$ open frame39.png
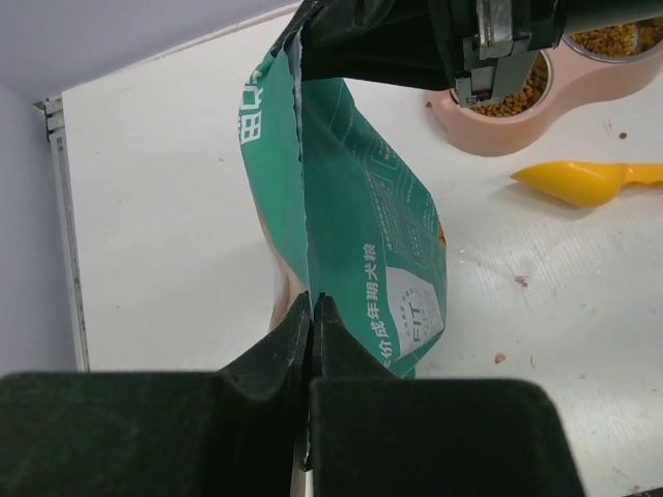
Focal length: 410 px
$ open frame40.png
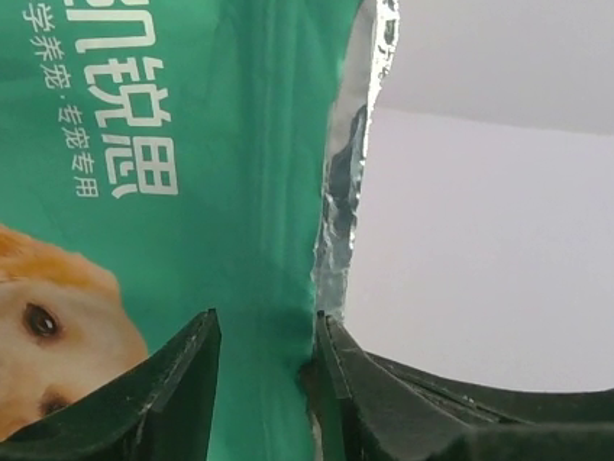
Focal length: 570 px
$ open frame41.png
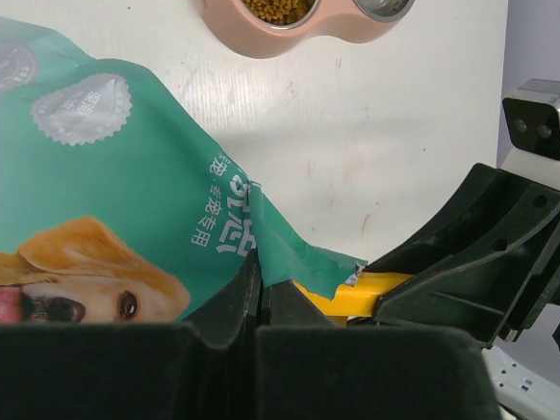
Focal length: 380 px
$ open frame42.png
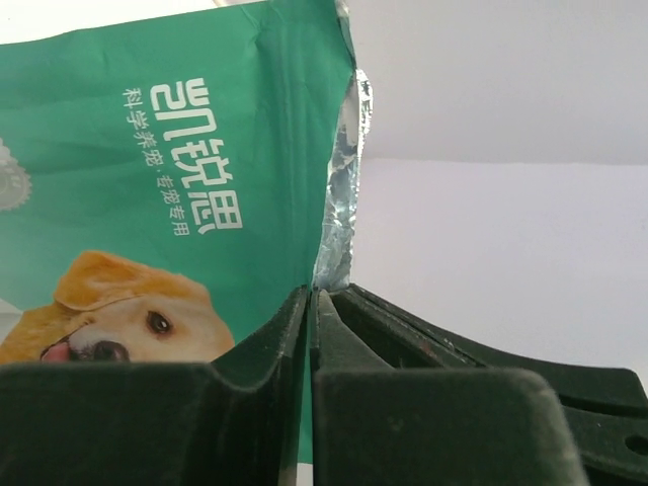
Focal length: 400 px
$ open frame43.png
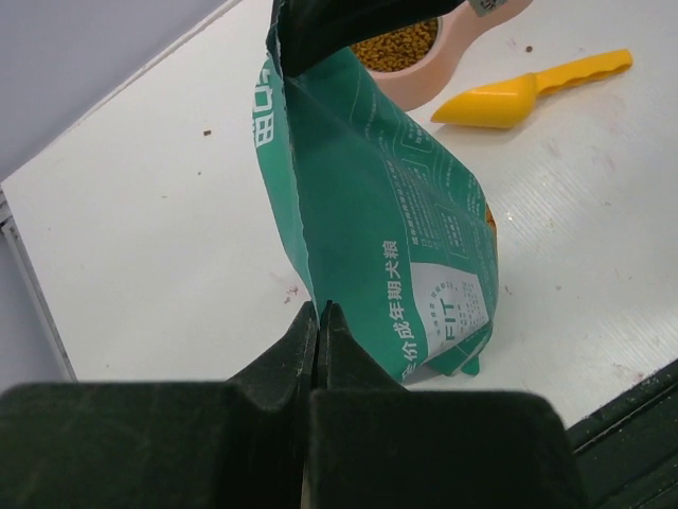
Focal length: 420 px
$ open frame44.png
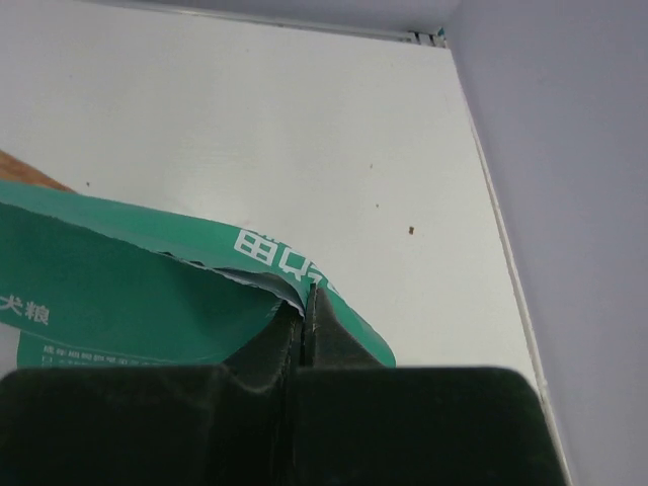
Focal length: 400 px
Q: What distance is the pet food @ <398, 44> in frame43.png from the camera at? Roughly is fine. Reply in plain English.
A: The depth at the pet food @ <398, 44> in frame43.png is 506 mm.
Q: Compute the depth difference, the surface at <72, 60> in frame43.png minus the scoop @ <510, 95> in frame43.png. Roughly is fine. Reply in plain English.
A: Measured from the camera, the surface at <72, 60> in frame43.png sits behind the scoop @ <510, 95> in frame43.png by 133 mm.
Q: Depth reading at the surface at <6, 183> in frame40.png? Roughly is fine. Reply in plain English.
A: The photo places the surface at <6, 183> in frame40.png at a depth of 161 mm.
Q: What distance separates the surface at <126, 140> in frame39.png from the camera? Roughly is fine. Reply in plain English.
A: The photo places the surface at <126, 140> in frame39.png at a depth of 585 mm.
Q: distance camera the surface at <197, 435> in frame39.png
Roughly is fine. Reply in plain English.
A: As far as I can tell, the surface at <197, 435> in frame39.png is 33 mm from the camera.
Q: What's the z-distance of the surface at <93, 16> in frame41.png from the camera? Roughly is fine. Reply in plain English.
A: The photo places the surface at <93, 16> in frame41.png at a depth of 362 mm.
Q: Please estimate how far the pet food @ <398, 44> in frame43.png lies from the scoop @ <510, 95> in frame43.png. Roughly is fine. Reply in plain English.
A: The distance from the pet food @ <398, 44> in frame43.png to the scoop @ <510, 95> in frame43.png is 155 mm.
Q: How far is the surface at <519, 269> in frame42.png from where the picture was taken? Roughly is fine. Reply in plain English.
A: Looking through the camera, the surface at <519, 269> in frame42.png is about 793 mm away.
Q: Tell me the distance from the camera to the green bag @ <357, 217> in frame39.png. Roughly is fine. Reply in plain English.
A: The green bag @ <357, 217> in frame39.png has a depth from the camera of 194 mm.
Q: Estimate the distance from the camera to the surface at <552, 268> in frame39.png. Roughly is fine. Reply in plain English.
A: As far as I can tell, the surface at <552, 268> in frame39.png is 466 mm from the camera.
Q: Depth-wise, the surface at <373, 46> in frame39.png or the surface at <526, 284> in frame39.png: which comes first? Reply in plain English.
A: Looking at the surface at <373, 46> in frame39.png and the surface at <526, 284> in frame39.png, the camera sits closer to the surface at <373, 46> in frame39.png.
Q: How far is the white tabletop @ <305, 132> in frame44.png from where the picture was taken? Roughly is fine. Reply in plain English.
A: From where the picture was taken, the white tabletop @ <305, 132> in frame44.png is about 549 mm away.
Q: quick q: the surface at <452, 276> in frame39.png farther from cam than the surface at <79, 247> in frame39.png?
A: No.
